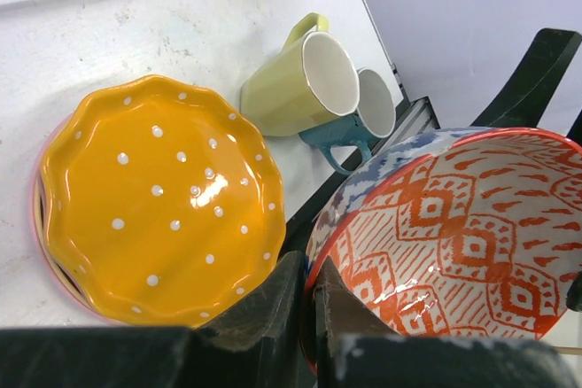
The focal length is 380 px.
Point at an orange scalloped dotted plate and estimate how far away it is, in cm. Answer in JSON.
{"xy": [162, 225], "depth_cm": 29.0}
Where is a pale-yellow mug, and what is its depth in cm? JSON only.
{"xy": [301, 92], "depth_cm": 34.7}
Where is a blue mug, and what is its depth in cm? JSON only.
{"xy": [360, 128], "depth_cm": 41.7}
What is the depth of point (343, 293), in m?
0.10
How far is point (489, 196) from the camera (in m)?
0.16
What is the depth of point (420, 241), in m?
0.18
